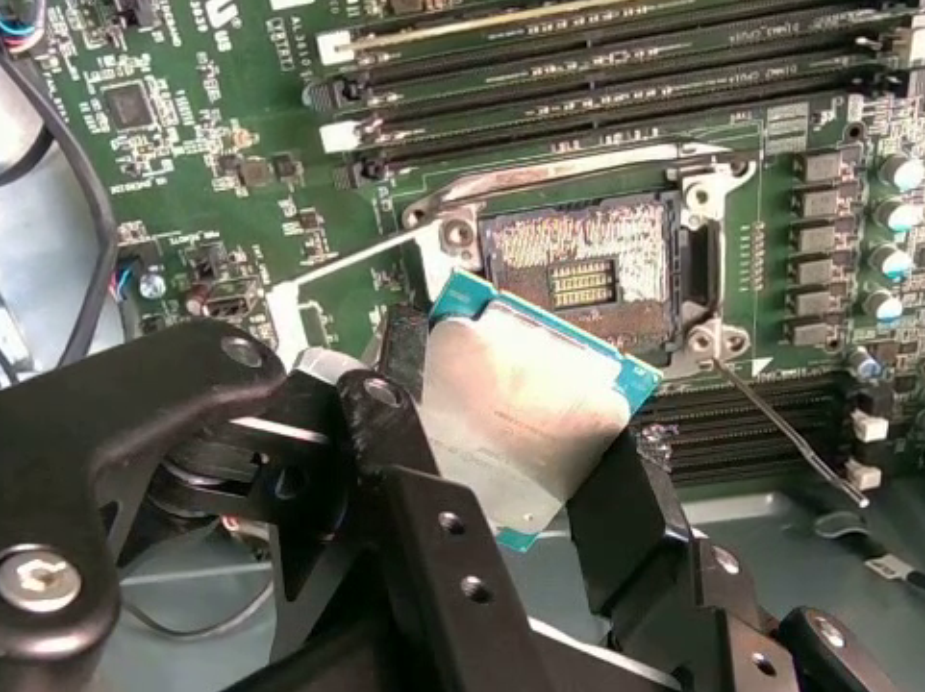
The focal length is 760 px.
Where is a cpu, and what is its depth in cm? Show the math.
Position in the image: (514, 423)
Edges: (428, 332), (593, 465)
Apparent size = √((593 - 428)² + (465 - 332)²) = 212 px
True size ≈ 4.2 cm
Distance from the camera = focal length × true size / apparent size = 760 × 4.2 / 212 = 15.1 cm
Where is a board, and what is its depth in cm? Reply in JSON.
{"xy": [237, 106], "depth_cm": 21.2}
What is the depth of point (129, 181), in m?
0.224
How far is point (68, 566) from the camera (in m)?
0.064
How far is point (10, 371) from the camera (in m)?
0.241
